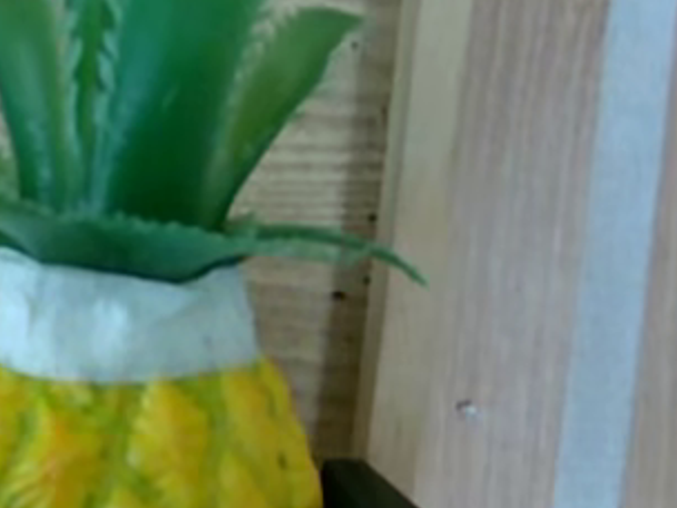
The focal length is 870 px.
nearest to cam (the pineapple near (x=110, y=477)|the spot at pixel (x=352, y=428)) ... pineapple near (x=110, y=477)
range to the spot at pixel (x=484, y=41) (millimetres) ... 155
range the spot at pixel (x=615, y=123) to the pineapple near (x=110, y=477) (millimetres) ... 112
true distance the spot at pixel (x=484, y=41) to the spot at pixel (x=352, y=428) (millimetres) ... 70
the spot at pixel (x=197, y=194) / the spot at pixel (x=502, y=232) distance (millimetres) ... 80
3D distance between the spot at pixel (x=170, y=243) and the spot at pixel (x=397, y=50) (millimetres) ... 71
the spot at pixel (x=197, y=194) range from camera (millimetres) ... 90
